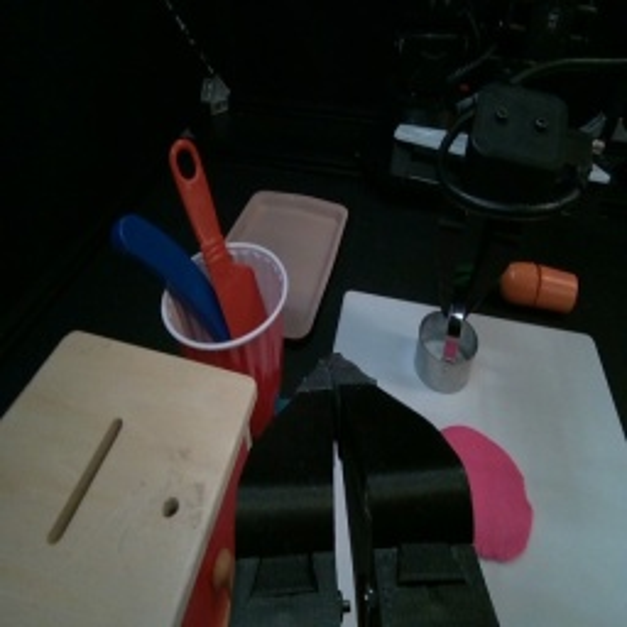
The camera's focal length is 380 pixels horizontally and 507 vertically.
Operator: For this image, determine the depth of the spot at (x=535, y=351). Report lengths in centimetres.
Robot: That's 39.8 centimetres.
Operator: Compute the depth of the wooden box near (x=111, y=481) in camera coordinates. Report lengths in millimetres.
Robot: 209 millimetres, roughly.
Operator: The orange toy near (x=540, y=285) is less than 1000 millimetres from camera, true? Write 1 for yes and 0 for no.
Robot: 1
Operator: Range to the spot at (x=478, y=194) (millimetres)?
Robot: About 229 millimetres from the camera.
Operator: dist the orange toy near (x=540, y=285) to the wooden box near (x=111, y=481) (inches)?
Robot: roughly 16.4 inches
